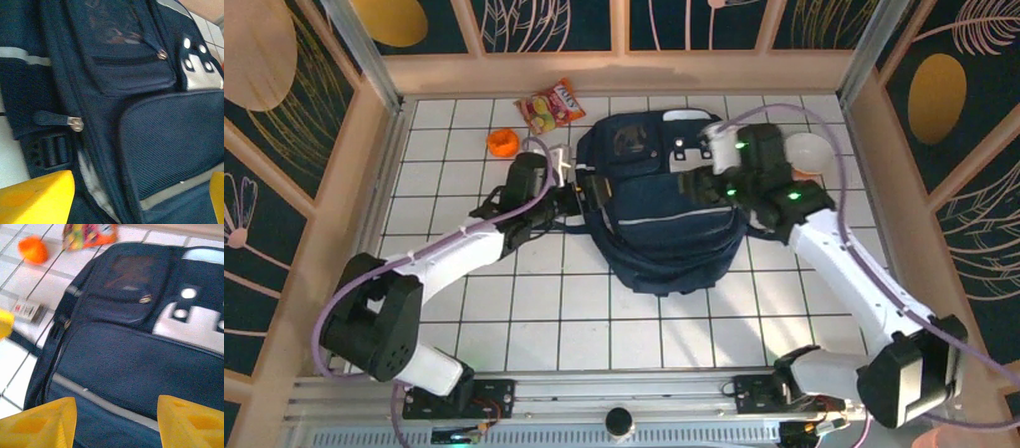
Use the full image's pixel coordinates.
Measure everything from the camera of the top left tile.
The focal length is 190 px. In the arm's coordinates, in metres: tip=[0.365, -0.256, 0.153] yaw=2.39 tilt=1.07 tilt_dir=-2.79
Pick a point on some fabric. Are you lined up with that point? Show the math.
Fabric: at (177, 135)
Going straight down, the gripper lands at: (86, 186)
Gap right in the picture ~ 0.100 m
Gap up in the picture ~ 0.058 m
Picture right, in the arm's axes = (cos(yaw), sin(yaw)) = (cos(2.39), sin(2.39)) = (-0.731, 0.683)
Picture up, in the arm's axes = (-sin(yaw), cos(yaw)) = (-0.683, -0.731)
Move = gap right * picture right + gap up * picture up = 0.100 * (-0.731, 0.683) + 0.058 * (-0.683, -0.731) = (-0.113, 0.026) m
Target = tip + move = (0.365, -0.256) + (-0.113, 0.026) = (0.252, -0.230) m
Length of the move = sqrt((-0.113)**2 + 0.026**2) = 0.116 m
Lined up (within 0.02 m)? 0.116 >= 0.02, so no
